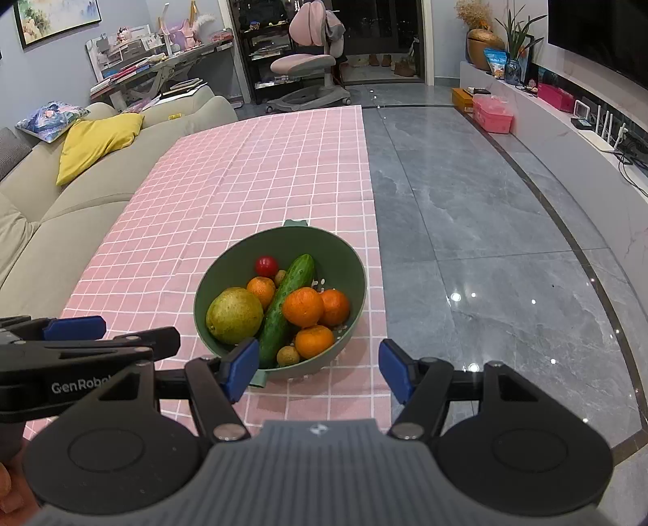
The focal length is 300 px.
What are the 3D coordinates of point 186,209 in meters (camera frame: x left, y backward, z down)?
(0.292, -0.614, -0.139)

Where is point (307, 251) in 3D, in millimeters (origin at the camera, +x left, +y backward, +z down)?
(16, -398, -27)

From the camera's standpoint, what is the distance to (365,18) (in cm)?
263.1

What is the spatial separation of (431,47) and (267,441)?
302.1cm

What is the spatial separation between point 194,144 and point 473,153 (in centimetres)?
134.2

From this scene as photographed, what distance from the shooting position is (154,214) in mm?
629

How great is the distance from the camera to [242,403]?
0.32 m

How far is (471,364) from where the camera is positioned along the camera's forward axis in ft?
2.30

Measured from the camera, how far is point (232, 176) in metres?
0.68

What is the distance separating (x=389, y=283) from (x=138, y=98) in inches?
76.21

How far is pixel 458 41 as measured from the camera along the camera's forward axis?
188.6cm

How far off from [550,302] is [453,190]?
0.64 meters

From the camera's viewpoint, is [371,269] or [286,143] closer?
[371,269]

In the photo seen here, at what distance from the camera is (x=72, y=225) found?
2.310 ft

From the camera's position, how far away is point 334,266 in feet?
1.25

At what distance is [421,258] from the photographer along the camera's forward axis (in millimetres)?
964

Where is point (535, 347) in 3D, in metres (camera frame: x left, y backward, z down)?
(-0.610, -0.681, 0.211)

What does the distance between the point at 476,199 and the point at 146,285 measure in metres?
1.20

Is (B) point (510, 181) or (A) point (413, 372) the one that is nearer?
(A) point (413, 372)

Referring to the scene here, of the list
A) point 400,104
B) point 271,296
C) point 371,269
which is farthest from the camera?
point 400,104

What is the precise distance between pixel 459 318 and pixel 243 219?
0.64 metres

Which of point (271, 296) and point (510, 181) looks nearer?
point (271, 296)

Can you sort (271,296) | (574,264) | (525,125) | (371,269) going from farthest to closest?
(525,125) > (574,264) > (371,269) > (271,296)
